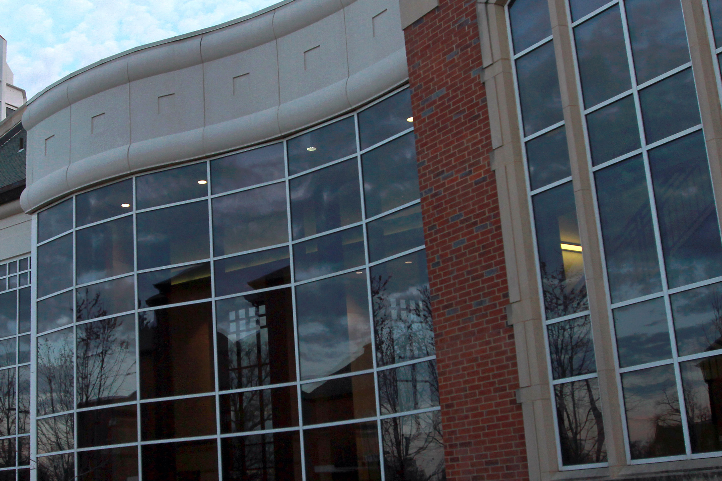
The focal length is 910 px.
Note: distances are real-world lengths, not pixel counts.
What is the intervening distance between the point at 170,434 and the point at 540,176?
8.40m

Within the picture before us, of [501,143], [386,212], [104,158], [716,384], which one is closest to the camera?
[716,384]

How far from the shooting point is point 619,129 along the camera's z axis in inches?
408

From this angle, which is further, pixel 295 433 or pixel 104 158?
pixel 104 158

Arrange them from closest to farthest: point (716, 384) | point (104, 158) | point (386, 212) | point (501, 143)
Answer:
point (716, 384)
point (501, 143)
point (386, 212)
point (104, 158)

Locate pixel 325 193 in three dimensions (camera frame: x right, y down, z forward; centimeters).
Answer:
(-61, -78, 1528)

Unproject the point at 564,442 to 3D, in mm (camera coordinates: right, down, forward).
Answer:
(2295, 2290, 10338)

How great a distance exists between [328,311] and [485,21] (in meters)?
5.30

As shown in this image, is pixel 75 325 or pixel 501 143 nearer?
pixel 501 143

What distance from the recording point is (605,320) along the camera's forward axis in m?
10.1

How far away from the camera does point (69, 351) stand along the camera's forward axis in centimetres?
1751

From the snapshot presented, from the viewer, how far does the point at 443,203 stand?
1199cm

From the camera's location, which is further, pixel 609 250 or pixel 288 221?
pixel 288 221

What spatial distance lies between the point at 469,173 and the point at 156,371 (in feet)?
24.7

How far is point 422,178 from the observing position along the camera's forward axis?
40.5ft

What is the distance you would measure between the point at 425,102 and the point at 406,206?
6.62 ft

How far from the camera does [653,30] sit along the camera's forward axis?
10.2 metres

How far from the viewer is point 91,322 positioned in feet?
56.3

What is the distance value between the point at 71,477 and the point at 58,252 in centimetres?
456

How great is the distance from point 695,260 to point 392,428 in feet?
18.7

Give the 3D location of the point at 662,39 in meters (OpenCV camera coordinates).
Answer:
(3.20, -2.13, 10.05)

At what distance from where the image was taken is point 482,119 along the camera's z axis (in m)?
11.7

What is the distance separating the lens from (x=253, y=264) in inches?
618
